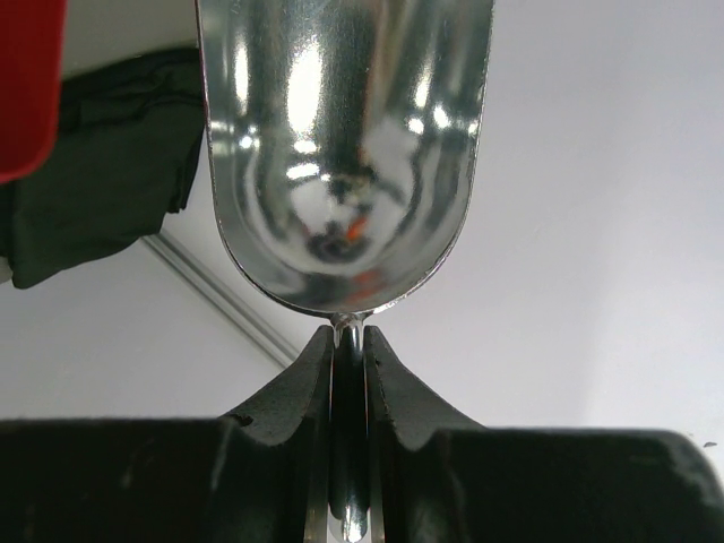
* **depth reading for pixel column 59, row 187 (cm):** 42
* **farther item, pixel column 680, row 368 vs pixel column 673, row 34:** pixel column 680, row 368
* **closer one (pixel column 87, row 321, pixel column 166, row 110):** pixel column 166, row 110
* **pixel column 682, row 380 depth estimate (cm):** 43
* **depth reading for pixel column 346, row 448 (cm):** 10
